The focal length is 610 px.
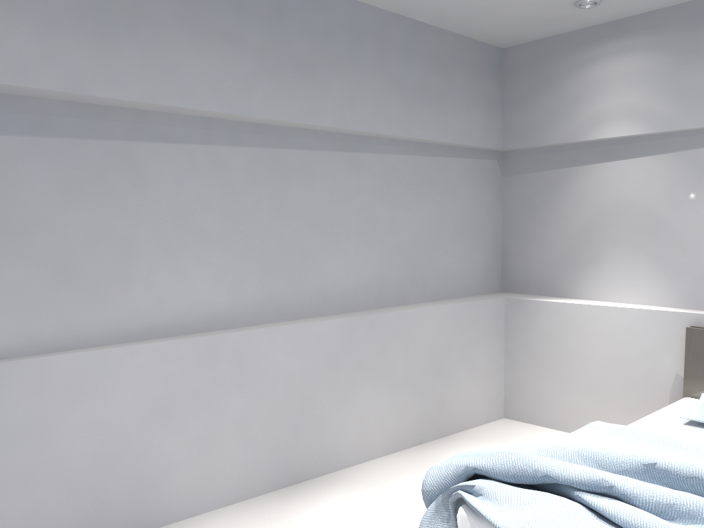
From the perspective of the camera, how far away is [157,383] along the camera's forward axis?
9.51 ft

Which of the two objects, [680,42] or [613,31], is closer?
[680,42]

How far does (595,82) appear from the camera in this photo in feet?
13.3

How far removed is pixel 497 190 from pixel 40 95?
10.7 ft

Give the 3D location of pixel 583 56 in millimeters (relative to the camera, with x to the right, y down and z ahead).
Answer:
(1562, -1404, 4116)

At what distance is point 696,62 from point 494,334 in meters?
2.14

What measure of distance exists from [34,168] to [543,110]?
331 centimetres

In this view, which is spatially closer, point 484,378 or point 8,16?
point 8,16

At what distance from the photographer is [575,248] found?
170 inches

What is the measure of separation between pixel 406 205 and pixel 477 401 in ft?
4.87

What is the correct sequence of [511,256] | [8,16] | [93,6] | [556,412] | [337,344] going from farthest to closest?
[511,256] → [556,412] → [337,344] → [93,6] → [8,16]

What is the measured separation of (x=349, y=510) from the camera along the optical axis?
3.09 metres

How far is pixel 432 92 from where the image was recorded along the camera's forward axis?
4.04 metres

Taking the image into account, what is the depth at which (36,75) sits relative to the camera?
2416 millimetres

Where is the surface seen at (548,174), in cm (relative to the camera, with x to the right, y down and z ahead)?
(144, -65, 446)

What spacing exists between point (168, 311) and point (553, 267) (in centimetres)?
280

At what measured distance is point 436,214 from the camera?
4.28 m

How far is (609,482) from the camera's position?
2.06 meters

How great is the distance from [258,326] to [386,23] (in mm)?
1988

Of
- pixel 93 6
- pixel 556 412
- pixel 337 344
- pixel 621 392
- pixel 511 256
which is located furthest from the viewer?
pixel 511 256

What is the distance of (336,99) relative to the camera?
11.4 ft

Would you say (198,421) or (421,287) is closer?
(198,421)

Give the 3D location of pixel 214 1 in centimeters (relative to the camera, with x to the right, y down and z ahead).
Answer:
(-66, -127, 293)
